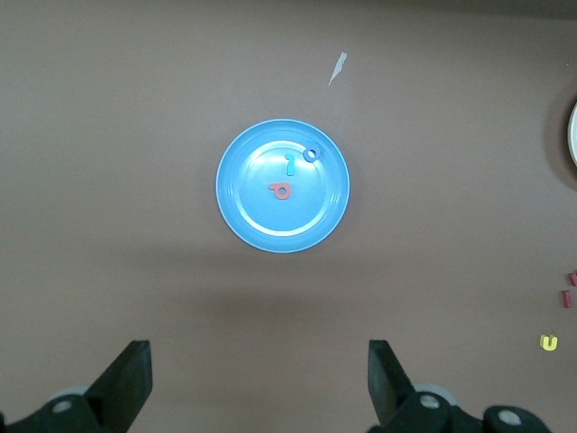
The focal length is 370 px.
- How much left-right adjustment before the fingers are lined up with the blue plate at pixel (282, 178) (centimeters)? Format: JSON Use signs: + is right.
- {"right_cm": 0.7}
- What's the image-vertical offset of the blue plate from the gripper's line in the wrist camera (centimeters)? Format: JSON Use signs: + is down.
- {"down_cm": -7.3}
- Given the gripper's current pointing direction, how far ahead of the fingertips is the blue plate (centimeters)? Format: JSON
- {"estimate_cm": 40.5}
